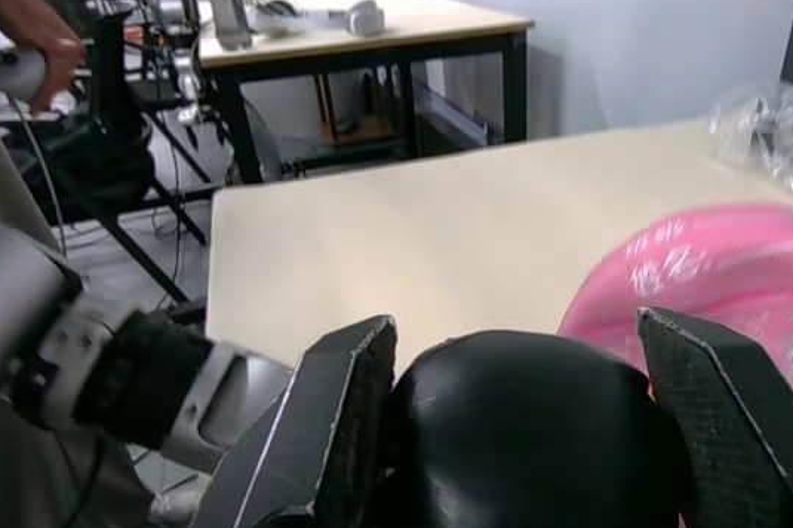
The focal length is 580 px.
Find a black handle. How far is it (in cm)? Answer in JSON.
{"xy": [528, 463], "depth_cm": 7.3}
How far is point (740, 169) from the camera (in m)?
0.723
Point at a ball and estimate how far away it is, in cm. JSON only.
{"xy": [771, 300], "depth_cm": 23.1}
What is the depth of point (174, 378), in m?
0.265
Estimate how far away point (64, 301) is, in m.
0.251
